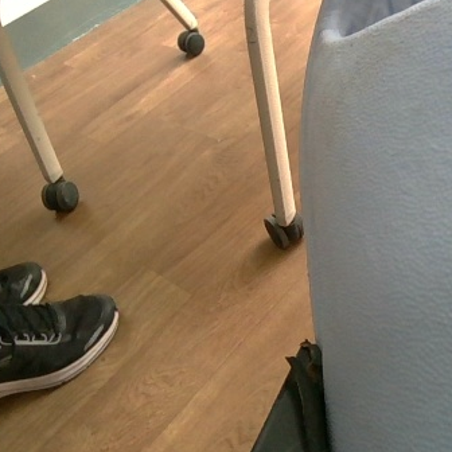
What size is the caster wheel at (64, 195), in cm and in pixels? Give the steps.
Actual span ≈ 5.6 cm
Endpoints: (42, 195), (78, 195)
Span in pixels = 78 - 42 = 36 px
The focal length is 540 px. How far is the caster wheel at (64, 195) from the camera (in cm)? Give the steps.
Depth = focal length · actual span / span in pixels = 540 · 5.6 / 36 = 84.0 cm
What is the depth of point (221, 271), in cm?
74.9
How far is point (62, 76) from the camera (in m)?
1.289
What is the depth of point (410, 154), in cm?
6.6
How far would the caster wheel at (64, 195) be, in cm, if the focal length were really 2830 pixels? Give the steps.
Depth = focal length · actual span / span in pixels = 2830 · 5.6 / 36 = 440.2 cm
